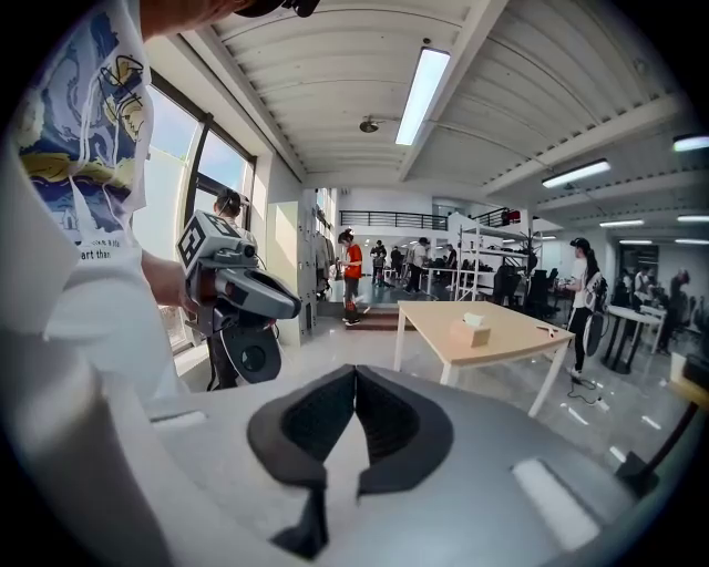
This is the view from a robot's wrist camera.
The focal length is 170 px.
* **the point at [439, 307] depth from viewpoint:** 1.37 meters
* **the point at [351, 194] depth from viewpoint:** 5.00 meters
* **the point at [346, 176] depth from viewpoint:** 2.88 meters
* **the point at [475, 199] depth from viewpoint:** 2.89 meters
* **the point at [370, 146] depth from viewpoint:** 2.13 meters
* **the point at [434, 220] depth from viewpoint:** 5.00 meters
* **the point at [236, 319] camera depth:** 0.20 meters
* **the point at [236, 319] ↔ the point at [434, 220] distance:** 5.88 meters
